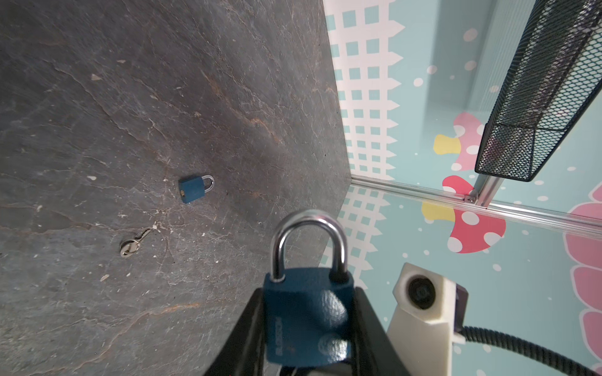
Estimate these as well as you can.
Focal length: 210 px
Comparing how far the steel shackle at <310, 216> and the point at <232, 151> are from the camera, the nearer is the steel shackle at <310, 216>.
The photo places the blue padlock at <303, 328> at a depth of eight centimetres.
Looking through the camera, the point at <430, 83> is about fifty-one centimetres away.
